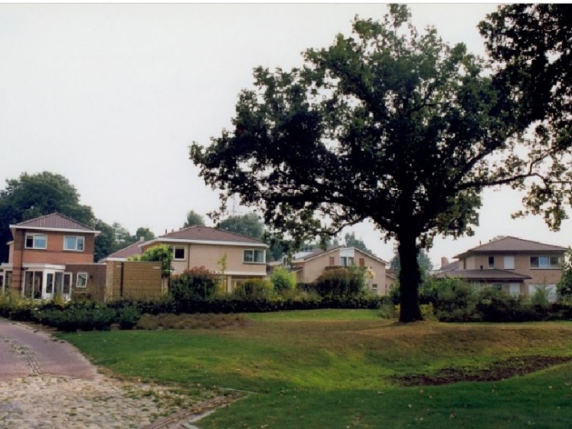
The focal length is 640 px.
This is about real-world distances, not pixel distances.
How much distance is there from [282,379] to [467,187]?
1455cm

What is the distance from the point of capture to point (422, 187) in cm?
2837

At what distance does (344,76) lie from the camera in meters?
25.5

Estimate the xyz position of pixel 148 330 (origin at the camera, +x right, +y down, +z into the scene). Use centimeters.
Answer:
(-544, 461, 2535)

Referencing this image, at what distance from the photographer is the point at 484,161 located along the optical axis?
2767 centimetres

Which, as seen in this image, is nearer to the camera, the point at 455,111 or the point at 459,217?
the point at 455,111

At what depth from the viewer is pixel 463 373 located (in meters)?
19.6

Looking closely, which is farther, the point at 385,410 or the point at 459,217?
the point at 459,217

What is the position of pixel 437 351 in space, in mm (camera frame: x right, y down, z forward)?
(5401, 4869, 22760)

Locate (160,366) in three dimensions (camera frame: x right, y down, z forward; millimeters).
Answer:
(-3239, 3920, 16463)

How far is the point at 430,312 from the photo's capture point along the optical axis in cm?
3348

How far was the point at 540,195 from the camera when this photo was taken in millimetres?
27254

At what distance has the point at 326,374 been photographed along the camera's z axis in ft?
60.7

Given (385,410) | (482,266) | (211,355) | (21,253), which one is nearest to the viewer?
(385,410)

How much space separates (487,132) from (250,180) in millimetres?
9972

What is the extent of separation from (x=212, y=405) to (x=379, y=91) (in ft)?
53.4

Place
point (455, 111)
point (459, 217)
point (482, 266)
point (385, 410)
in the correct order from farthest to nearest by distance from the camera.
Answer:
point (482, 266)
point (459, 217)
point (455, 111)
point (385, 410)

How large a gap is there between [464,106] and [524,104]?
9582 mm

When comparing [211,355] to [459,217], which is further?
[459,217]

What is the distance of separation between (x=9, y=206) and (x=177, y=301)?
181 feet

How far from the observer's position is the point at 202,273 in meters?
36.1

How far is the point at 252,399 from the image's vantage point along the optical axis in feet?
41.6

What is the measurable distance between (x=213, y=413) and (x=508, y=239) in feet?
205
